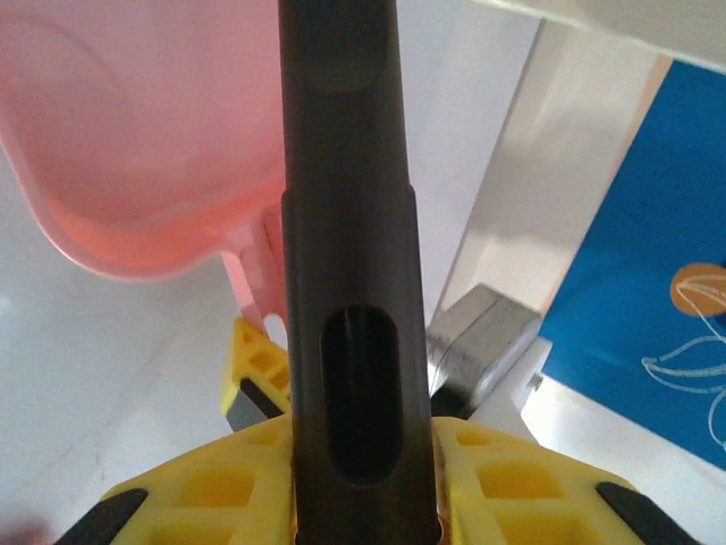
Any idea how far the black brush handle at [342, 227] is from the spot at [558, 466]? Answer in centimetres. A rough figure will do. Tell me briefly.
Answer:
~5 cm
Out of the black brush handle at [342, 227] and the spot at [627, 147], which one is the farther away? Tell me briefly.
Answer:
Probably the spot at [627, 147].
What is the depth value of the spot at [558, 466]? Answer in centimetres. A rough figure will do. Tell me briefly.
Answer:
Maybe 7 cm.
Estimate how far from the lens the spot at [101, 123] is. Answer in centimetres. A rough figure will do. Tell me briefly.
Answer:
15 cm.
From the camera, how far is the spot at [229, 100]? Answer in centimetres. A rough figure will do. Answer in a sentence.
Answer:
I'd estimate 19 cm.
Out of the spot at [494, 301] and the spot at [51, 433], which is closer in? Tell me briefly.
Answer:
Going with the spot at [494, 301].
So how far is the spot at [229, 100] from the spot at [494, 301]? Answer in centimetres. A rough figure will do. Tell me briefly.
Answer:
Roughly 13 cm in a straight line.
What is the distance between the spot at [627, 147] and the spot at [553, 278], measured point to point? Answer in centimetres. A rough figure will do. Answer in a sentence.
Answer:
I get 18 cm.
